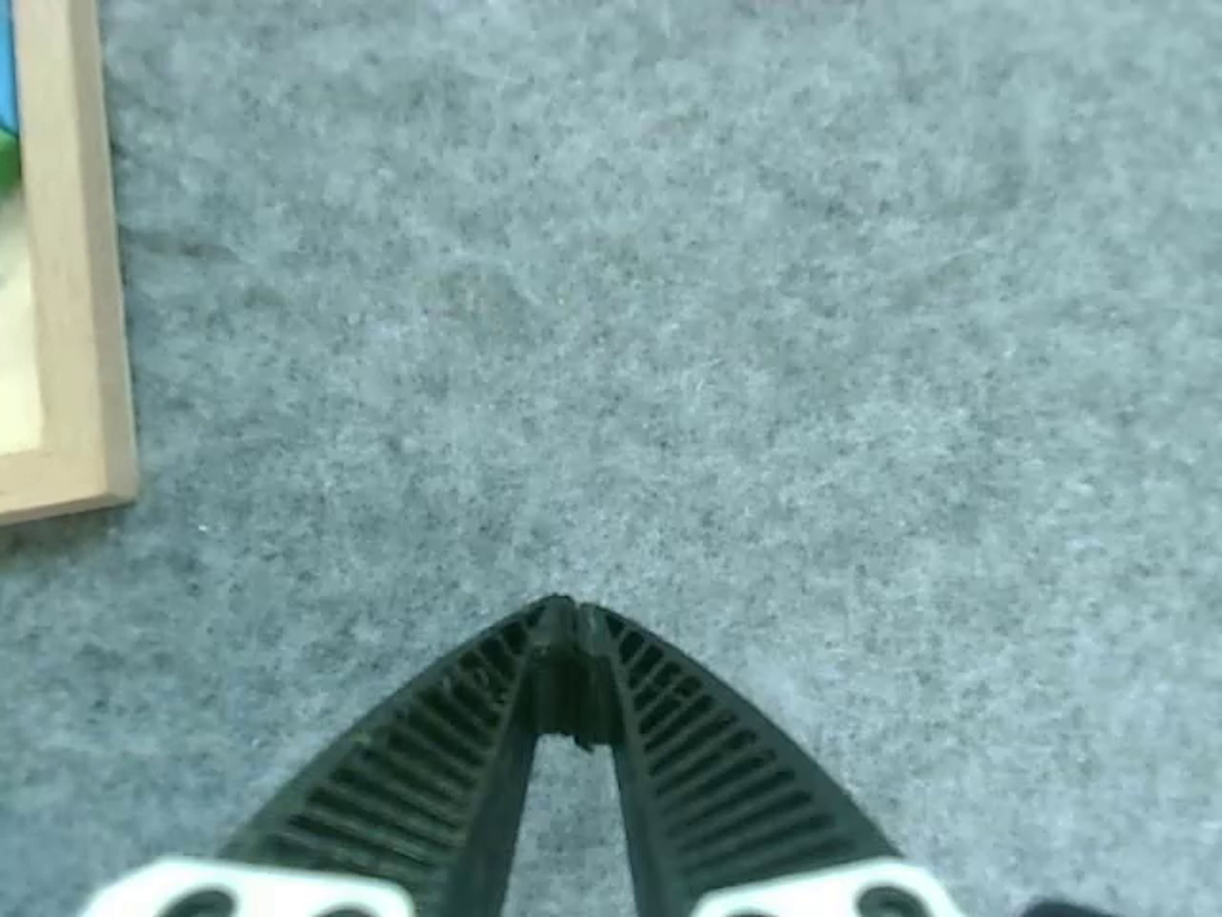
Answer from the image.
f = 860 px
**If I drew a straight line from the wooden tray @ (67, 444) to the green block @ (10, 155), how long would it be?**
That's roughly 5.0 cm.

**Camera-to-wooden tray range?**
Roughly 13.1 cm.

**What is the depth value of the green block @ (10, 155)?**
13.9 cm or so.

